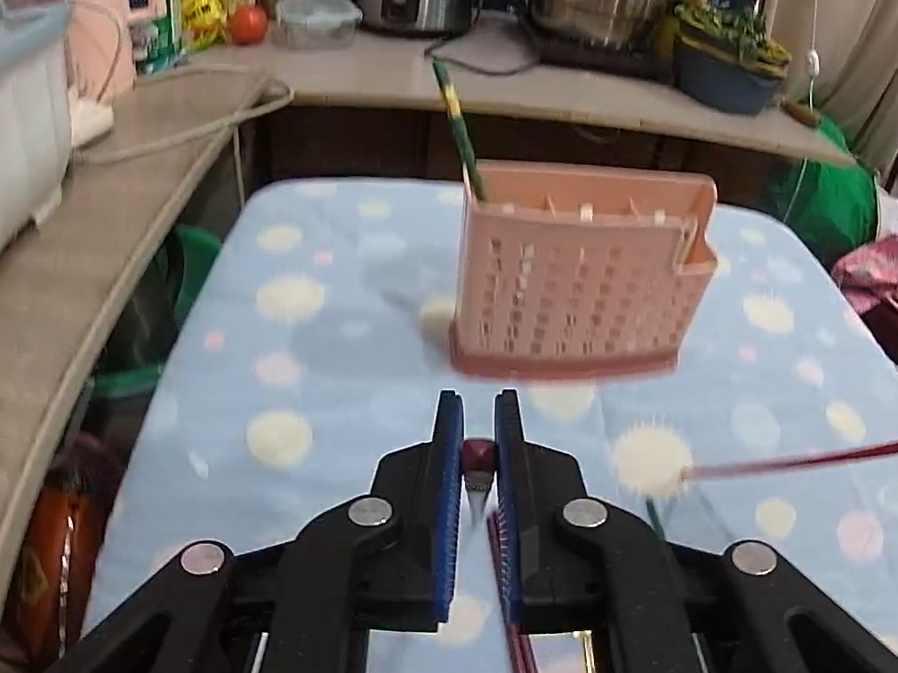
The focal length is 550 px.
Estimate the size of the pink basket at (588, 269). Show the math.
Real size ~ 15.7 cm
Edge pixels: (578, 378), (592, 168)
Apparent size = sqrt((592 - 578)**2 + (378 - 168)**2) = 210 px
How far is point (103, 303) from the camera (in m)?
0.321
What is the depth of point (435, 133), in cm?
90.5
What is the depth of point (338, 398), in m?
0.370
